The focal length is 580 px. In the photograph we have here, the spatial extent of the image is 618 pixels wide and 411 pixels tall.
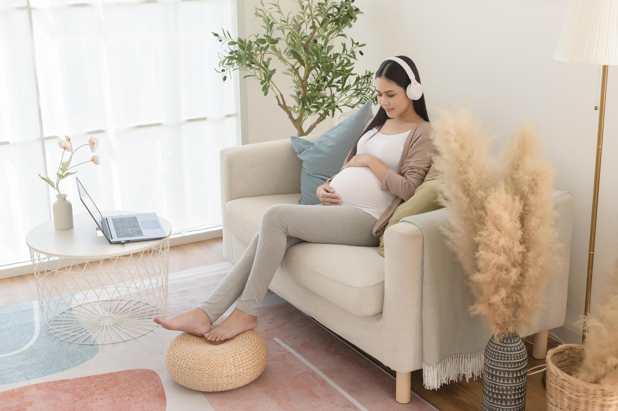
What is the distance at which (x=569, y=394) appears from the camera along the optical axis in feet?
5.58

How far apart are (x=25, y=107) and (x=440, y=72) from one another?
7.07 feet

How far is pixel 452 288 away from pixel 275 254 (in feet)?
2.24

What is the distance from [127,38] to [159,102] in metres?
0.40

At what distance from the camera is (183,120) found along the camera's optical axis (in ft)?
11.6

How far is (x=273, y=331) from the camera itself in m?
2.58

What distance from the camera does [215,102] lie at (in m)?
3.64

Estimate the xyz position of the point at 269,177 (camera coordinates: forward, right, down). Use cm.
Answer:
(297, -20, -14)

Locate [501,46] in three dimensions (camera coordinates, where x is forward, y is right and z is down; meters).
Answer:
(2.54, 0.84, -0.70)

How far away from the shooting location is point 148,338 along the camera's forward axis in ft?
8.29

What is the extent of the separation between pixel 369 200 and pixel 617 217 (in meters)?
0.94

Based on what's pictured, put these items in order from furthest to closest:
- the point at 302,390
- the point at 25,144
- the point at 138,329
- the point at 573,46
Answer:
1. the point at 25,144
2. the point at 138,329
3. the point at 302,390
4. the point at 573,46

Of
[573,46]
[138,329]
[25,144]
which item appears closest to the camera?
[573,46]

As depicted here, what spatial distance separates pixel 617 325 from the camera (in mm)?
1589

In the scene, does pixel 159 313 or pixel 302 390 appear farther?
pixel 159 313

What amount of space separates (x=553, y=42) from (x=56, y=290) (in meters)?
2.34

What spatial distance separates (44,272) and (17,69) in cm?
111

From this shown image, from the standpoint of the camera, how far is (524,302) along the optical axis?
174cm

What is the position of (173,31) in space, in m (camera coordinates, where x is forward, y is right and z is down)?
(3.39, -0.79, -1.02)

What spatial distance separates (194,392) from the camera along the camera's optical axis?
2.12m

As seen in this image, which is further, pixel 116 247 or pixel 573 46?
pixel 116 247

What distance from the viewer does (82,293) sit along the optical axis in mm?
2992

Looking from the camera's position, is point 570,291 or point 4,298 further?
point 4,298
